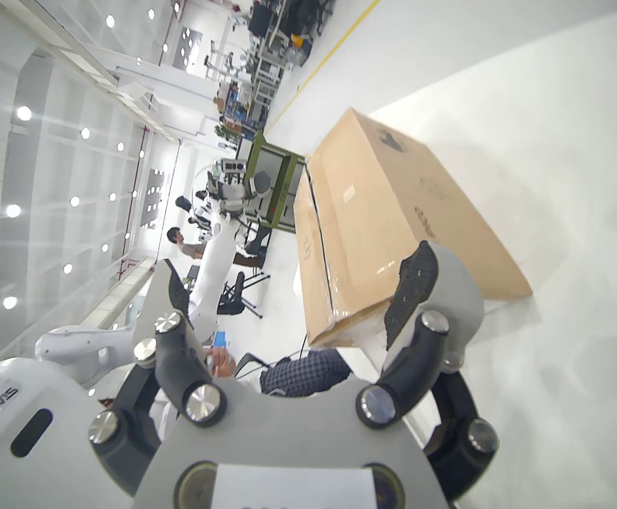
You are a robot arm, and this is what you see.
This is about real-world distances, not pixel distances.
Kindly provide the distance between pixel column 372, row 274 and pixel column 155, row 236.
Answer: 736 cm
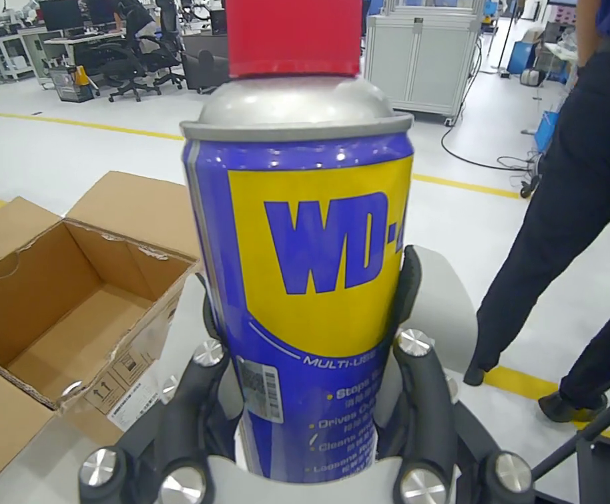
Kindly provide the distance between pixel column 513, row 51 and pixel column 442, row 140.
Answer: 299 cm
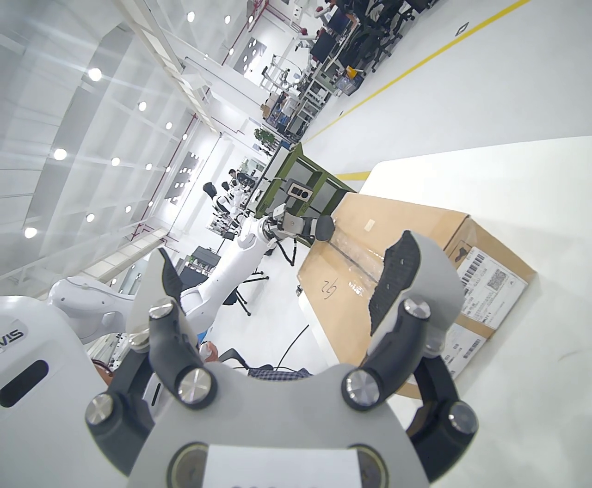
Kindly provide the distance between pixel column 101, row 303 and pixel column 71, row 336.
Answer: 15 cm
